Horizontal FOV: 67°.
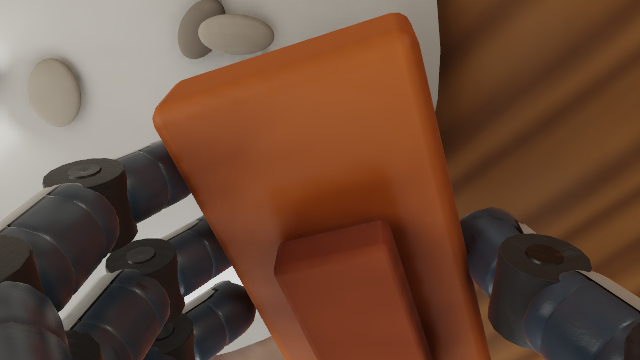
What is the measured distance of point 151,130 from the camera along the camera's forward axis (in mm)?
169

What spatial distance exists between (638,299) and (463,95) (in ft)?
0.32

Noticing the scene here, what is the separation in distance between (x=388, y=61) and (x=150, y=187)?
5.9 cm

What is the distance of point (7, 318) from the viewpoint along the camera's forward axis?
61 millimetres

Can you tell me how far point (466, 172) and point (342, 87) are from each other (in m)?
0.11

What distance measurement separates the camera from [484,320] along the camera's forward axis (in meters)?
0.22

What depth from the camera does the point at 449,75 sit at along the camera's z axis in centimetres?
17.1

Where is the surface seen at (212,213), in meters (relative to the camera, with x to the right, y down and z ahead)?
(-0.026, 0.008, 0.116)

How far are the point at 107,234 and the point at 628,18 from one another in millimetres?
175

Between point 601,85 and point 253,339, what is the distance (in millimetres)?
175

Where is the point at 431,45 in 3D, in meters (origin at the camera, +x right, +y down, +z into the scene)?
(0.037, -0.045, 0.160)

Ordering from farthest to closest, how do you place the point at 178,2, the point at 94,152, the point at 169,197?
the point at 94,152 → the point at 178,2 → the point at 169,197

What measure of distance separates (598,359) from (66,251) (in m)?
0.10

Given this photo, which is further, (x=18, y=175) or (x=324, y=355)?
(x=18, y=175)

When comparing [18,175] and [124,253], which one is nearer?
[124,253]

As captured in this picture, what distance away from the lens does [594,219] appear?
0.648ft

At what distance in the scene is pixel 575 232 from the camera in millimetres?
200

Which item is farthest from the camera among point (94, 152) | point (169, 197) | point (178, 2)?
point (94, 152)

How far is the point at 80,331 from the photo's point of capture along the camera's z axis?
90 millimetres

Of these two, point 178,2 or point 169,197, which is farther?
point 178,2

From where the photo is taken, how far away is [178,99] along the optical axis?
4.09 inches

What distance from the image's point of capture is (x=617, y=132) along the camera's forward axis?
0.18 meters

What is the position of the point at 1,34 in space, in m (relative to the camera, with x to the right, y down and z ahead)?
(-0.103, -0.047, 0.155)
